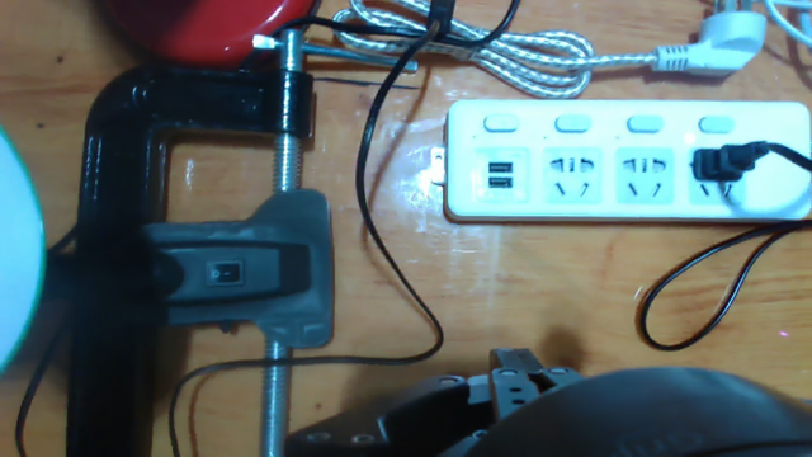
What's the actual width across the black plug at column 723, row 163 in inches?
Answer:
0.6 in
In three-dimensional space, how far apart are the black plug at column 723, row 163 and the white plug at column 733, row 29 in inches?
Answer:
2.5 in
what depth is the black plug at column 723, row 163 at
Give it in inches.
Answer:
10.2 in
